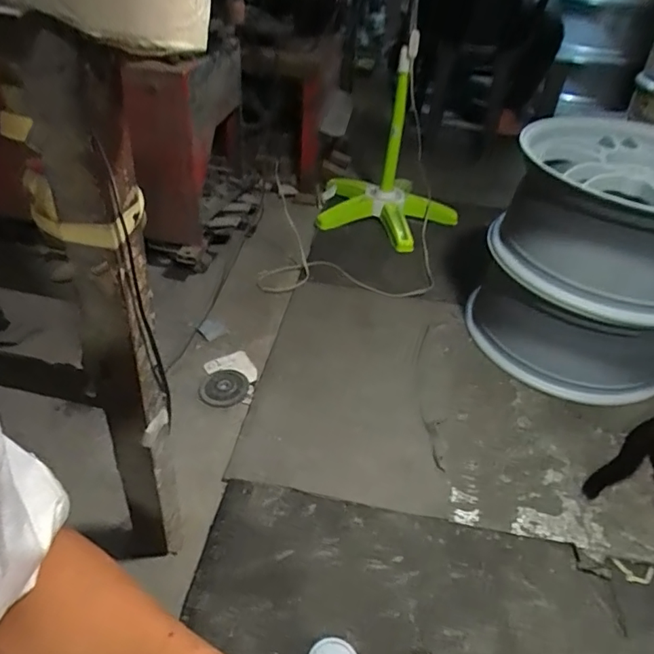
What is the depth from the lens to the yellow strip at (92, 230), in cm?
44.7
